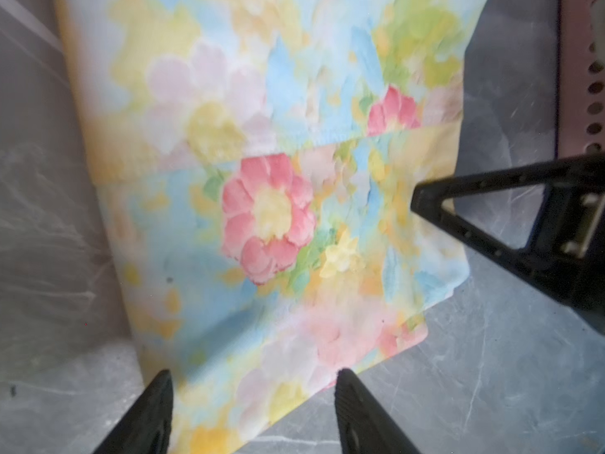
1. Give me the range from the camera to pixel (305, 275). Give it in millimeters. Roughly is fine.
128 mm
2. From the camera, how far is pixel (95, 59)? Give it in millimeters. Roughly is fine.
71 mm
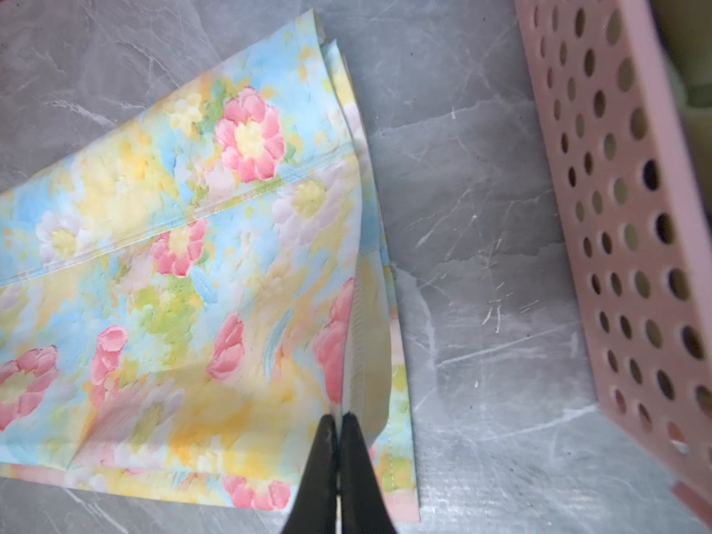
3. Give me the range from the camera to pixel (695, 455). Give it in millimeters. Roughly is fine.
92 mm
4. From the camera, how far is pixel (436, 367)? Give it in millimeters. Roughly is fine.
166 mm
